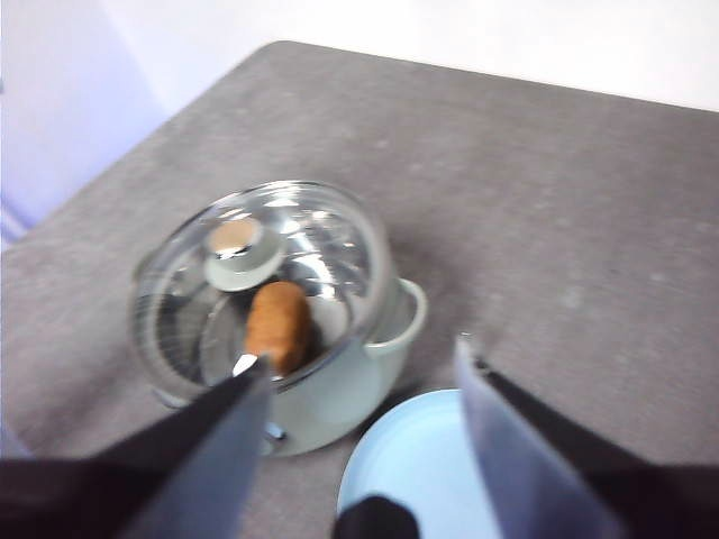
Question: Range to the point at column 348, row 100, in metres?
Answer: 0.840

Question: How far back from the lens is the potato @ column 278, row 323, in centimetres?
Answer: 46.1

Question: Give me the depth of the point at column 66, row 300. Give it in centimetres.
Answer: 68.4

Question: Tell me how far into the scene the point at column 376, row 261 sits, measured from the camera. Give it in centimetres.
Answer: 42.9

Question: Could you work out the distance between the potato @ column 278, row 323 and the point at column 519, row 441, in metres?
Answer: 0.384

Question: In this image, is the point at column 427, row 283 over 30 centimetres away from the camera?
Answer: Yes.

